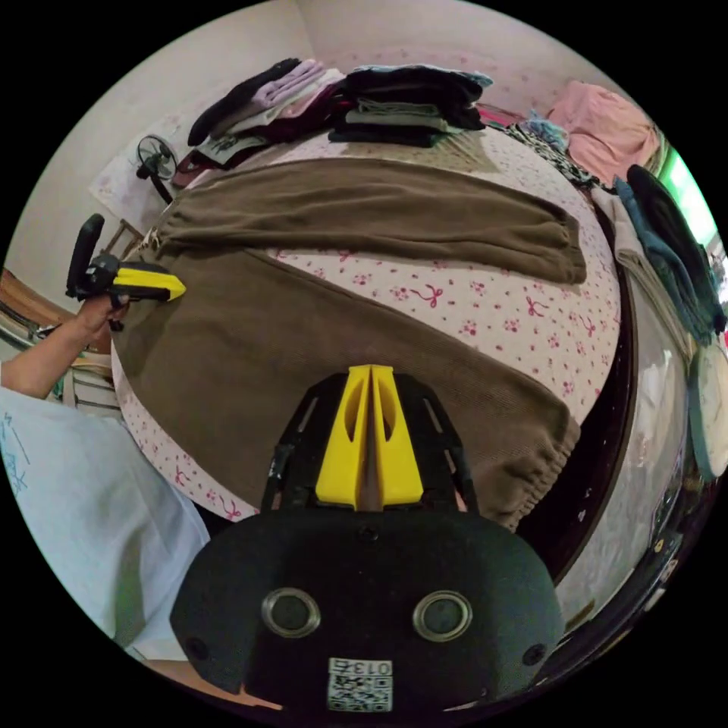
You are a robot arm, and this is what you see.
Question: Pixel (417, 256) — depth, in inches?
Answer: 8.9

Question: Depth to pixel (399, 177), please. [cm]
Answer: 26.7

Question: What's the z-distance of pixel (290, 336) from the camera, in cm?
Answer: 21.4

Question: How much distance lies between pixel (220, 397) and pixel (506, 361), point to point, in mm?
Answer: 312

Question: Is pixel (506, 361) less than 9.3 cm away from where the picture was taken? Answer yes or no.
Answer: No

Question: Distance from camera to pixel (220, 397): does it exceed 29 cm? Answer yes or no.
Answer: No

